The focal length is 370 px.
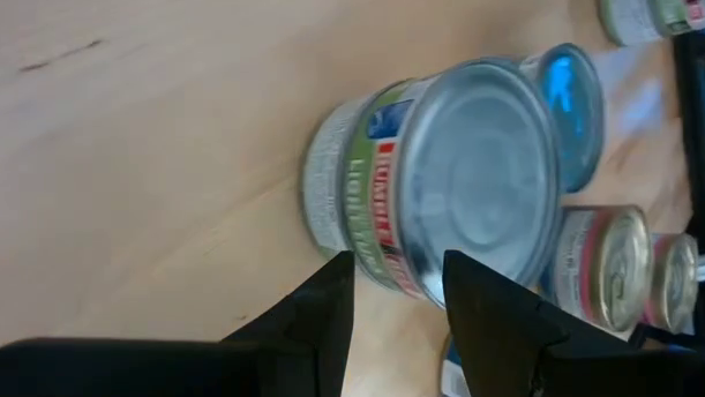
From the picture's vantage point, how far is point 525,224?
132 millimetres

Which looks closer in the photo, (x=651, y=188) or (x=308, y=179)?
(x=308, y=179)

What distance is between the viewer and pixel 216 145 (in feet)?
0.418

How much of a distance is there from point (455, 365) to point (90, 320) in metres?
0.170

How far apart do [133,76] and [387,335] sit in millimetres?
147

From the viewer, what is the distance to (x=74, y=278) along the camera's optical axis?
10.6cm

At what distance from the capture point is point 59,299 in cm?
10.5

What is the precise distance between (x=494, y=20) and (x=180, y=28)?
0.173m

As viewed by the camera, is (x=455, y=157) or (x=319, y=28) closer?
(x=455, y=157)

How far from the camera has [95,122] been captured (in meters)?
0.107

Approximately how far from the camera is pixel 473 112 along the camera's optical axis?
11.6 centimetres

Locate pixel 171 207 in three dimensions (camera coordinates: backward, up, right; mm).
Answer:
(-120, -3, -58)

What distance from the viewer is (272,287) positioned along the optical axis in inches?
5.61

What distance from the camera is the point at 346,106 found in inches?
5.80

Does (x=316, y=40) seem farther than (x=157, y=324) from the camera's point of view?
Yes

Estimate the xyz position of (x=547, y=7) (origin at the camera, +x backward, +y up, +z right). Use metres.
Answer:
(-0.247, 0.127, 0.130)

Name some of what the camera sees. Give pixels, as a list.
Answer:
- green label band (360, 187)

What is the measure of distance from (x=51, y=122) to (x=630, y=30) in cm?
37.5
